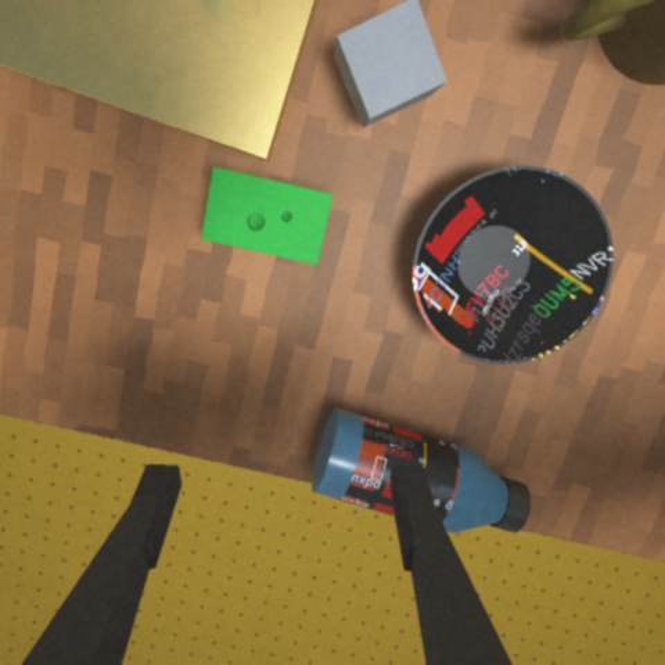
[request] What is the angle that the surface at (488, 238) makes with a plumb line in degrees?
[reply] 90 deg
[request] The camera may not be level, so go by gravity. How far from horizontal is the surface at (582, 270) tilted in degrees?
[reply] 46 deg
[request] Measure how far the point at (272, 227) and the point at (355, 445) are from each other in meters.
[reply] 0.13 meters
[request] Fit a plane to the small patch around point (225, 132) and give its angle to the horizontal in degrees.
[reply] 0 deg
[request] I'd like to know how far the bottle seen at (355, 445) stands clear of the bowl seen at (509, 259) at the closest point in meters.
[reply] 0.05 meters
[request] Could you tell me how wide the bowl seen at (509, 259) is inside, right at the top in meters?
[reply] 0.10 meters
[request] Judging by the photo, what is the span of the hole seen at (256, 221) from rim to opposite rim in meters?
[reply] 0.01 meters
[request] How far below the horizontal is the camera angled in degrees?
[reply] 75 deg
